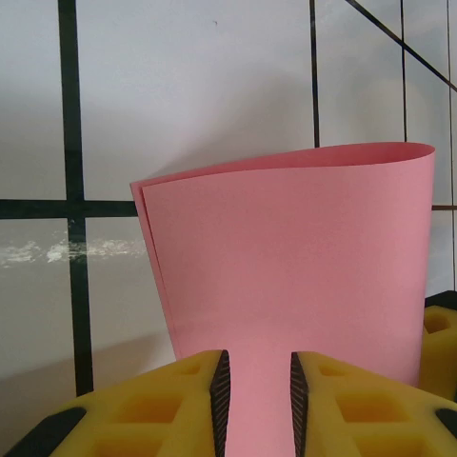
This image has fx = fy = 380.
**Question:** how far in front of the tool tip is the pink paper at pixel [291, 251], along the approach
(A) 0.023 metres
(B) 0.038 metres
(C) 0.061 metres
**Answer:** A

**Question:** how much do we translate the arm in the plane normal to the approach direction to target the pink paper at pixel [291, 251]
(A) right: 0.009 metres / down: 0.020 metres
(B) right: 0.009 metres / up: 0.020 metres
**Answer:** B

